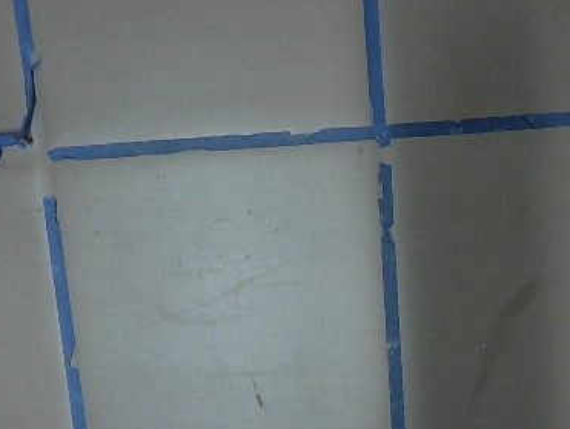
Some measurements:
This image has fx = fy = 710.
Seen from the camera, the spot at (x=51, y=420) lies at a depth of 56 centimetres.
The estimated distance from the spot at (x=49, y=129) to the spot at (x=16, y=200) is 6 centimetres.
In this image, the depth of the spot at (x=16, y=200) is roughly 53 centimetres.
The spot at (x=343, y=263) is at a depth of 51 centimetres.
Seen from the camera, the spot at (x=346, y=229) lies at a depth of 51 centimetres.
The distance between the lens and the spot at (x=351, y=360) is 53 centimetres.
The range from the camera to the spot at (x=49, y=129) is 52 centimetres.
